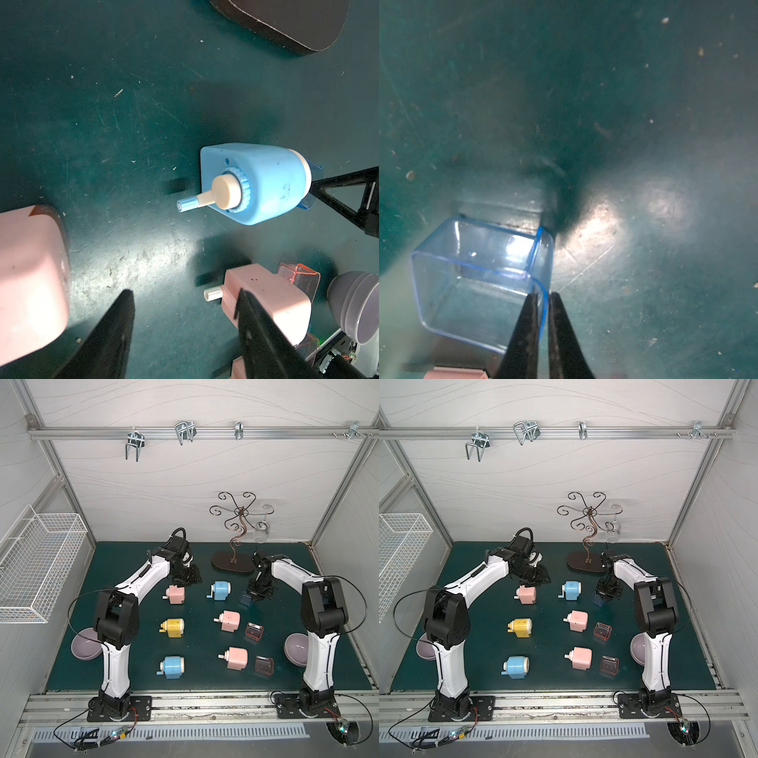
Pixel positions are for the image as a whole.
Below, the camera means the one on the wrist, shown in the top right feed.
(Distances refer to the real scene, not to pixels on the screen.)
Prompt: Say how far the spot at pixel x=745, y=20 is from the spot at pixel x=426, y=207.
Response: 14.3 centimeters

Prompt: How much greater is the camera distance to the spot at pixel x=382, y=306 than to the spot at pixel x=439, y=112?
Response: 5.5 centimeters

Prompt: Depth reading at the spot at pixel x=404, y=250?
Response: 11.4 centimeters

